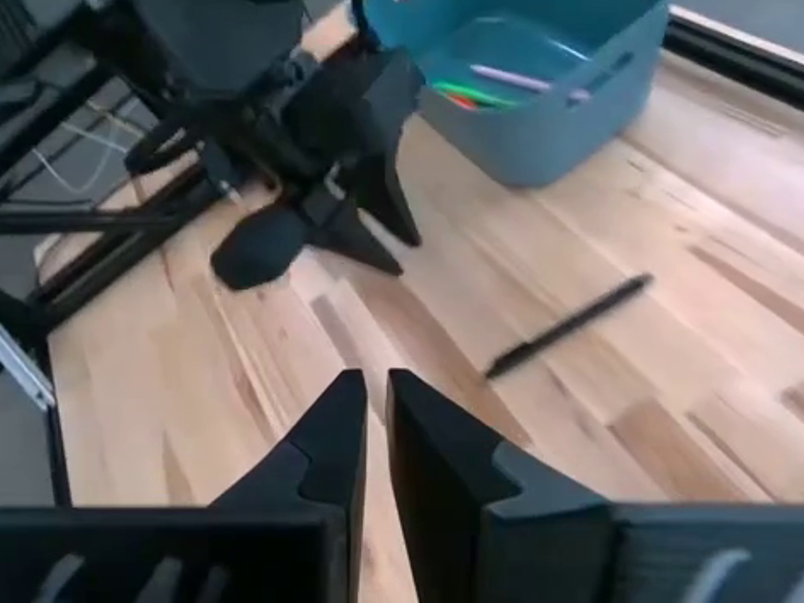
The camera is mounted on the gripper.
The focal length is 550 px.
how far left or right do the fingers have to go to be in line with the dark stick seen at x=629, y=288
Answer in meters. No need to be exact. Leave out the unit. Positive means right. 0.22
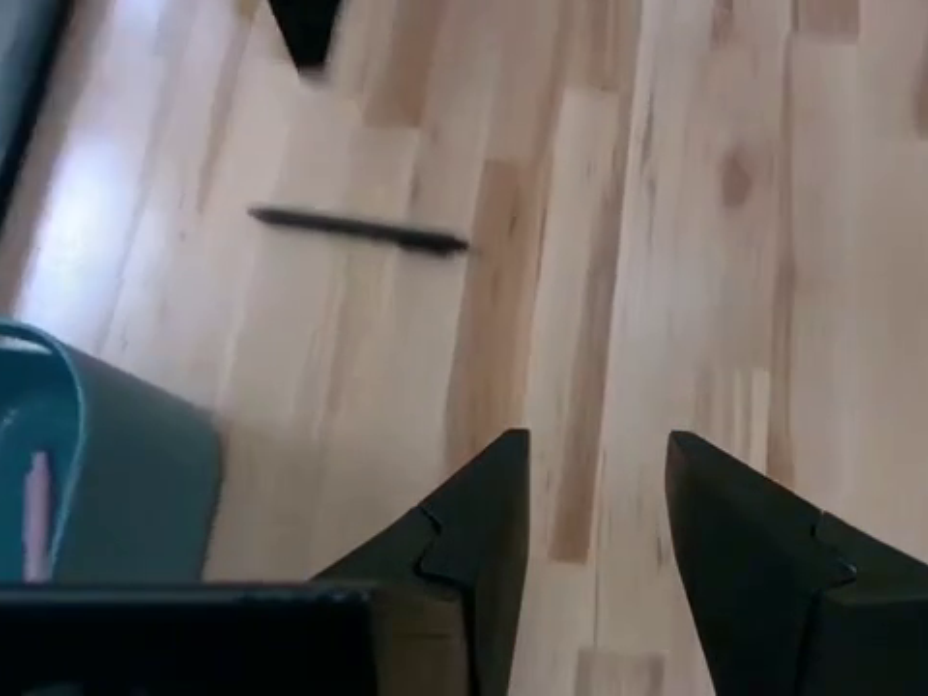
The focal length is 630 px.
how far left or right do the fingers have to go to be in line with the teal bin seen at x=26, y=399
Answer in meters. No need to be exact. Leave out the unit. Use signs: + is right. -0.33
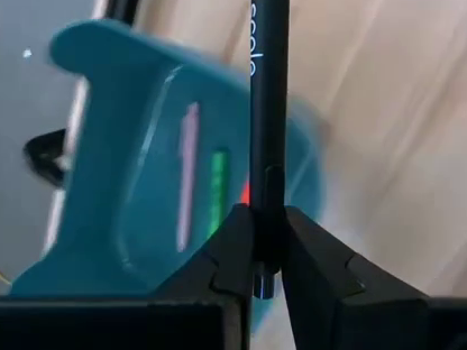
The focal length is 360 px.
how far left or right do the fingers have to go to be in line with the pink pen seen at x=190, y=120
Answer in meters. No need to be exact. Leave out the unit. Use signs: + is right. -0.05
